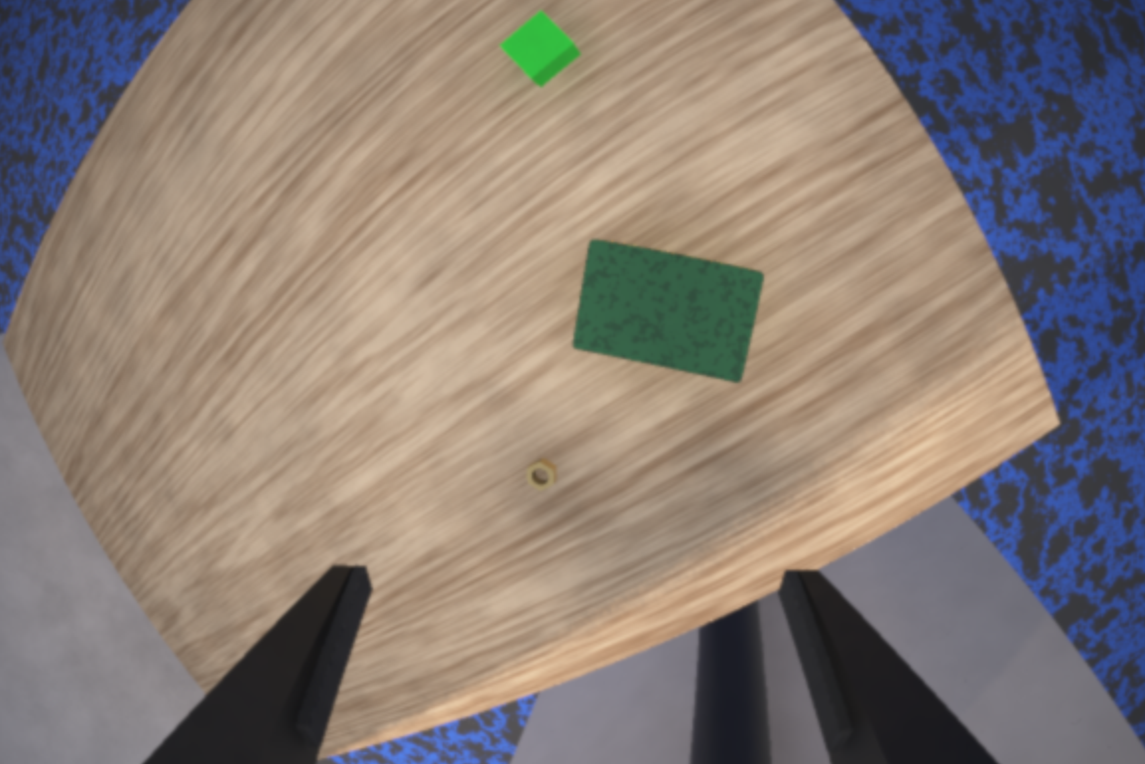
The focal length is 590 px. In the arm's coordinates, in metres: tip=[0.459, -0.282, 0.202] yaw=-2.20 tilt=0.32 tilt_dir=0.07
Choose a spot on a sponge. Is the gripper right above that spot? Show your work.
Sponge: pixel (667, 310)
Going straight down, the gripper lands at: (664, 360)
Offset right in the picture ≈ 0.002 m
Offset up in the picture ≈ 0.031 m
Picture right, in the arm's axes = (cos(yaw), sin(yaw)) = (cos(-2.20), sin(-2.20)) = (-0.589, -0.808)
Picture up, in the arm's axes = (-sin(yaw), cos(yaw)) = (0.808, -0.589)
Move = offset right * picture right + offset up * picture up = 0.002 * (-0.589, -0.808) + 0.031 * (0.808, -0.589) = (0.024, -0.020) m
New position = tip + move = (0.459, -0.282) + (0.024, -0.020) = (0.483, -0.302) m
Length of the move = sqrt(0.024^2 + (-0.020)^2) = 0.031 m
Lined up (within 0.02 m)? 0.031 >= 0.02, so no
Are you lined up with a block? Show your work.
Block: pixel (540, 48)
Going straight down, the gripper lands at: (664, 360)
Offset right in the picture ≈ -0.067 m
Offset up in the picture ≈ 0.170 m
Picture right, in the arm's axes = (cos(yaw), sin(yaw)) = (cos(-2.20), sin(-2.20)) = (-0.589, -0.808)
Picture up, in the arm's axes = (-sin(yaw), cos(yaw)) = (0.808, -0.589)
Move = offset right * picture right + offset up * picture up = -0.067 * (-0.589, -0.808) + 0.170 * (0.808, -0.589) = (0.177, -0.046) m
New position = tip + move = (0.459, -0.282) + (0.177, -0.046) = (0.636, -0.328) m
Length of the move = sqrt(0.177^2 + (-0.046)^2) = 0.183 m
Lined up (within 0.02 m)? 0.183 >= 0.02, so no
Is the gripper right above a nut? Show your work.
Nut: pixel (538, 481)
Going straight down, the gripper lands at: (664, 360)
Offset right in the picture ≈ -0.072 m
Offset up in the picture ≈ -0.077 m
Picture right, in the arm's axes = (cos(yaw), sin(yaw)) = (cos(-2.20), sin(-2.20)) = (-0.589, -0.808)
Picture up, in the arm's axes = (-sin(yaw), cos(yaw)) = (0.808, -0.589)
Move = offset right * picture right + offset up * picture up = -0.072 * (-0.589, -0.808) + (-0.077) * (0.808, -0.589) = (-0.020, 0.104) m
New position = tip + move = (0.459, -0.282) + (-0.020, 0.104) = (0.439, -0.178) m
Length of the move = sqrt((-0.020)^2 + 0.104^2) = 0.106 m
Lined up (within 0.02 m)? 0.106 >= 0.02, so no
